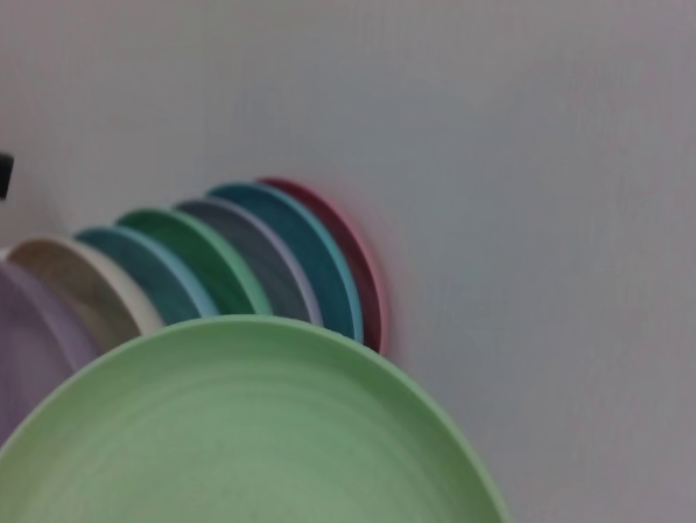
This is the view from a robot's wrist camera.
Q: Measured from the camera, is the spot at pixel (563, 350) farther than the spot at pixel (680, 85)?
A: Yes
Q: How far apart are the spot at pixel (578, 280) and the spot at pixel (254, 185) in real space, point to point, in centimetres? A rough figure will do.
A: 23cm
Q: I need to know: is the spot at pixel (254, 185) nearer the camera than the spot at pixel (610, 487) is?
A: No
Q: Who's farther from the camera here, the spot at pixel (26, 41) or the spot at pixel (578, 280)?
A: The spot at pixel (26, 41)
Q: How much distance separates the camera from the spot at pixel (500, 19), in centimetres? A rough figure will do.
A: 38cm
